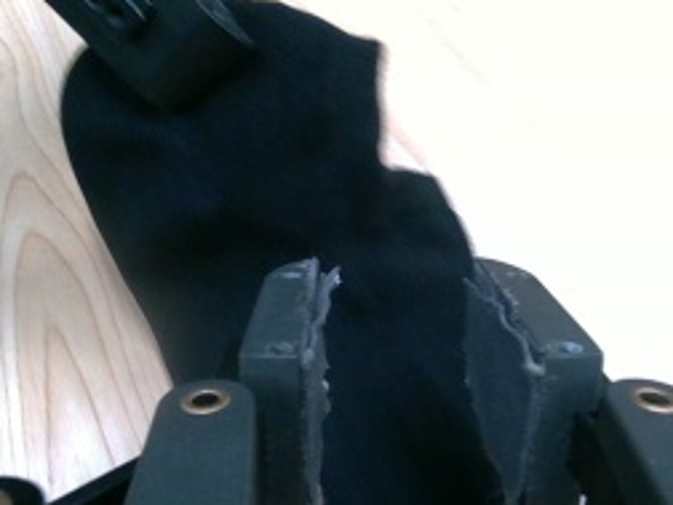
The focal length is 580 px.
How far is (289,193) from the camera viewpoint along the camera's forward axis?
11.4cm

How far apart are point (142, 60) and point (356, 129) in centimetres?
4.0

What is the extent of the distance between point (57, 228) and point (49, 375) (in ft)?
0.170

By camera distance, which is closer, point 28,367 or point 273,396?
point 273,396

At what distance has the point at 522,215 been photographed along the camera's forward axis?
0.173 metres

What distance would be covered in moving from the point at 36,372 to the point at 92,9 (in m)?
0.104

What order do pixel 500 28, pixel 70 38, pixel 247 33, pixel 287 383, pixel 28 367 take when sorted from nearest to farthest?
pixel 287 383 < pixel 247 33 < pixel 28 367 < pixel 500 28 < pixel 70 38

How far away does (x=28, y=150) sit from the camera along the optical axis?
0.692 feet

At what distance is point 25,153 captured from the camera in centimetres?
21.0

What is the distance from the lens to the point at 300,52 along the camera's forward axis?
0.108m

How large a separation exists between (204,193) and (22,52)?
18.1cm

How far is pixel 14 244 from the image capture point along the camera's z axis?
0.618 ft

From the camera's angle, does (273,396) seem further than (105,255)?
No

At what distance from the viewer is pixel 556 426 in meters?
0.070

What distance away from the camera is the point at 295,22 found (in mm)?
113

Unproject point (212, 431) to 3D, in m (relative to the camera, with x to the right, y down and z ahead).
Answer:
(-0.014, 0.020, 0.063)

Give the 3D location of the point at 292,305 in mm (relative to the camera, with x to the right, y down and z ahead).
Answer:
(-6, 7, 79)

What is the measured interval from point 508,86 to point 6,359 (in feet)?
0.596

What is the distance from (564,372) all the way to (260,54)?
74 mm

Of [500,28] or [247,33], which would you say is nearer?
[247,33]

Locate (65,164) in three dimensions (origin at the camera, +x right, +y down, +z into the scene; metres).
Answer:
(-0.094, -0.031, 0.205)

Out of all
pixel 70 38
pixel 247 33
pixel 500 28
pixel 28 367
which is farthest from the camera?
pixel 70 38

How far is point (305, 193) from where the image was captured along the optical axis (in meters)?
0.114
